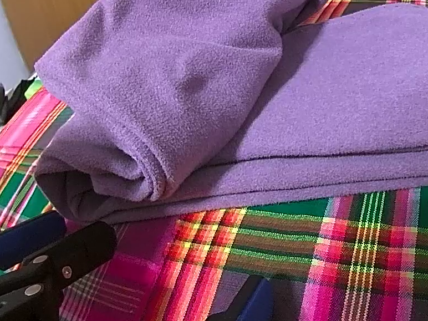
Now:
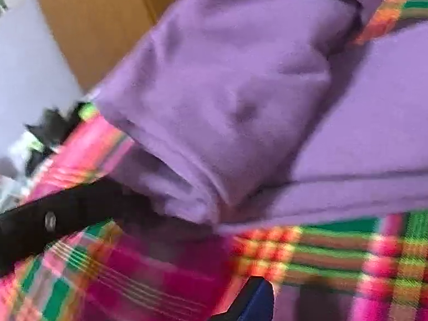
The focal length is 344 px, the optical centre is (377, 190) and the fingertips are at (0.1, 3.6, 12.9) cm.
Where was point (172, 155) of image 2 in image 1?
[114, 127]
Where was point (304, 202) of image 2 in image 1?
[253, 181]
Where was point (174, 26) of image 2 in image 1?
out of view
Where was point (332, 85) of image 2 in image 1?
[283, 63]
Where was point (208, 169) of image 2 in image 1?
[152, 143]
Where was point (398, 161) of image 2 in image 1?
[353, 140]
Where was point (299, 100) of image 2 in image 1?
[249, 74]
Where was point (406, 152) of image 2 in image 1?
[361, 132]
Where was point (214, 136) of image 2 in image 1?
[160, 108]
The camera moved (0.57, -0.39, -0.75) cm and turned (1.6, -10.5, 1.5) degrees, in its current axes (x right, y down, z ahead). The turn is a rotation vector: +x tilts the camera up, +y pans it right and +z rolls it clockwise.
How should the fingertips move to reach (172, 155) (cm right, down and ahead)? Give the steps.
Match in image 1: (114, 127)
Lens distortion: too large to triangulate
Estimated depth ≈ 12.6 cm
Right of the camera ≈ -8.7 cm
Down from the camera ≈ -1.5 cm
Offset = (right, down, depth) - fingertips = (-8.7, -1.5, 12.6) - (0.1, 3.6, 12.9) = (-8.8, -5.1, -0.3) cm
Between the fingers? no
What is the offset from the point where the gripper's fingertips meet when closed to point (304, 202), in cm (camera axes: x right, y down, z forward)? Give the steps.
Match in image 1: (253, 181)
Lens distortion: too large to triangulate
Estimated depth ≈ 15.6 cm
Right of the camera = (x - centre x) · depth / focal length = (304 - 377) · 15.6 / 344 = -3.3 cm
Down from the camera = (y - centre y) · depth / focal length = (202 - 190) · 15.6 / 344 = 0.5 cm
Offset = (right, down, depth) - fingertips = (-3.3, 0.5, 15.6) - (0.1, 3.6, 12.9) = (-3.4, -3.1, 2.7) cm
Between the fingers? no
